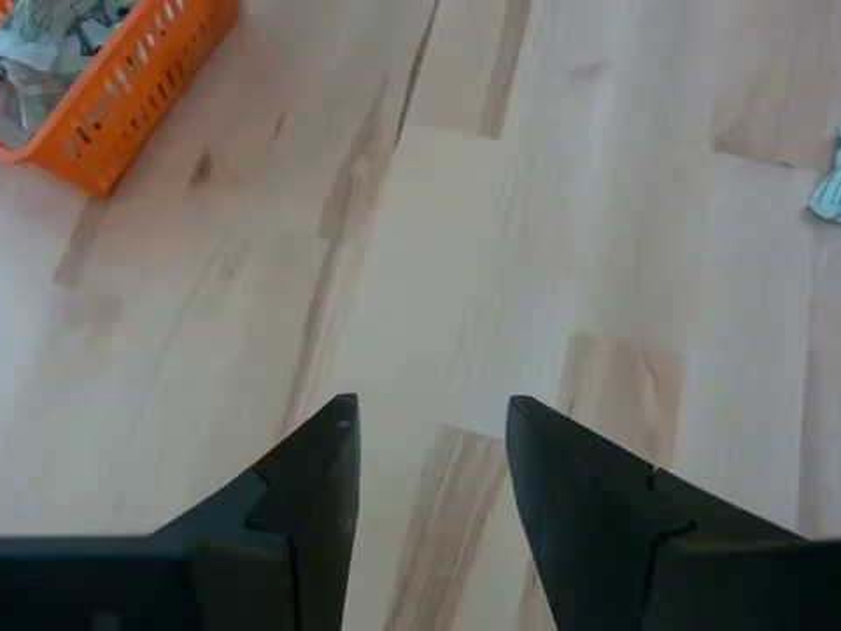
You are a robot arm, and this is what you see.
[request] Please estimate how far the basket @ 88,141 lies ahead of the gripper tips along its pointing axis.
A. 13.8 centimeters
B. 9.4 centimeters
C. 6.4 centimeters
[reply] A
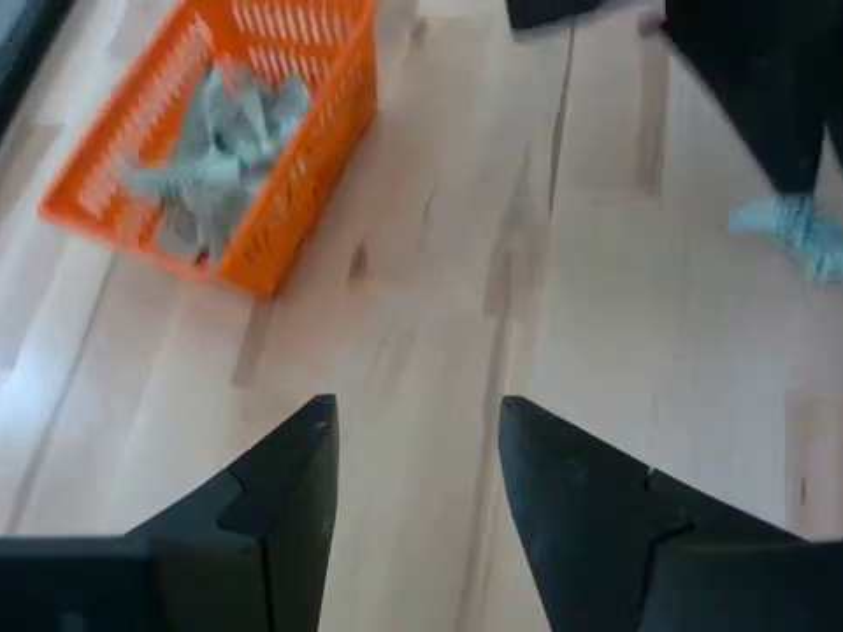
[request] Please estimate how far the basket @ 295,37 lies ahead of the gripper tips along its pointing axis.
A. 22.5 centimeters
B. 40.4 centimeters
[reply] A
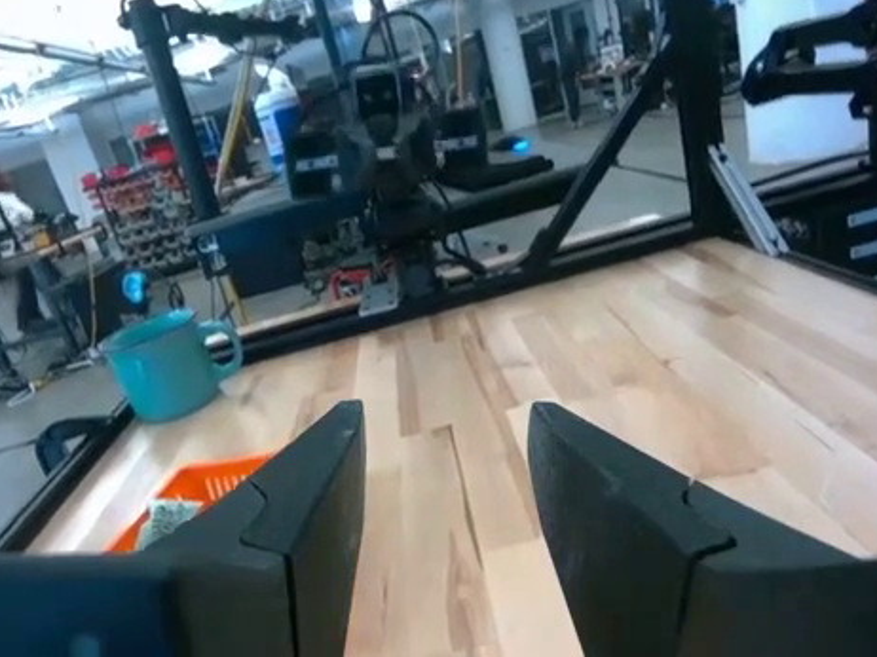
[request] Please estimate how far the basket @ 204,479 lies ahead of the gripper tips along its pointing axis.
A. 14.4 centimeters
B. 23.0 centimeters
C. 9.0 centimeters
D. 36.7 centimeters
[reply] B
